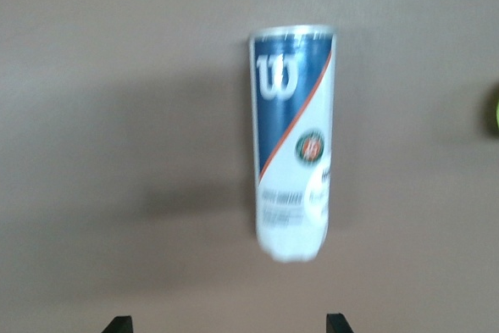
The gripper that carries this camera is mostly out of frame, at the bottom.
Side of the can at (292, 58) with respect to the end effector: left or right? Tell me briefly.
It's right for the can at (292, 58).
How much higher or lower than the tool line is the can at (292, 58), as seen by the wrist camera? Answer in millimeters. A rough figure will do. Tell me briefly.
Around 159 mm up, I think.
How much reach is still needed along the approach axis to get level with the can at (292, 58)? Answer in millimeters. A rough figure will do. Tell me briefly.
Around 110 mm to go.
